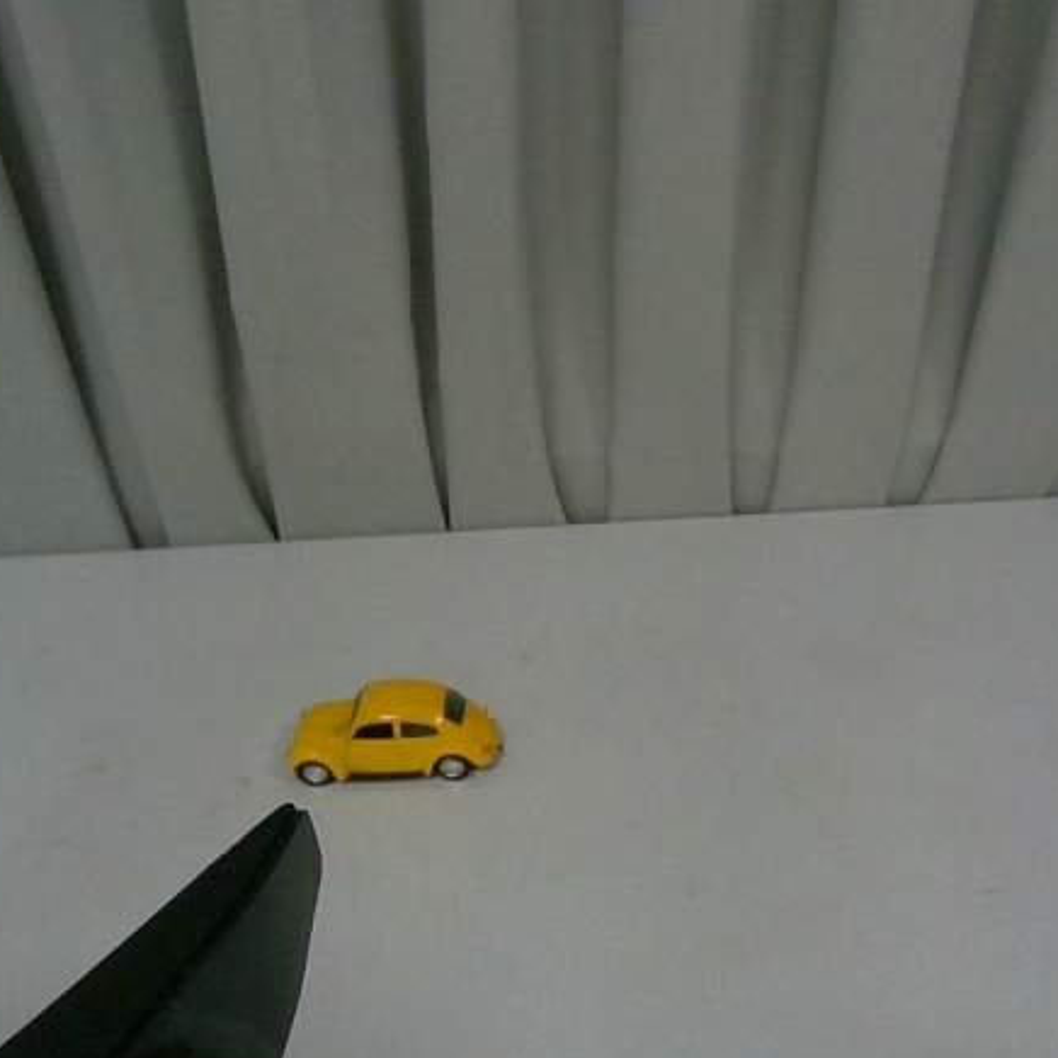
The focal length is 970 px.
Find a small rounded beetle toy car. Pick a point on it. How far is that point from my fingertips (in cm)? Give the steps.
Where the fingertips would meet: pixel (661, 811), depth ~ 10.0 cm
Small rounded beetle toy car: pixel (404, 726), depth ~ 46.7 cm
Forward = object depth - fingertip depth = 46.7 - 10.0 = 36.7 cm
Right of the fingertips ~ -9.6 cm
Down from the fingertips ~ 4.2 cm
Straight-line distance = sqrt(forward**2 + right**2 + down**2) = sqrt(36.7**2 + (-9.6)**2 + 4.2**2) = 38.2 cm
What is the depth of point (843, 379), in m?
0.651
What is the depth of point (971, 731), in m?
0.531
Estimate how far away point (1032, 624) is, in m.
0.643
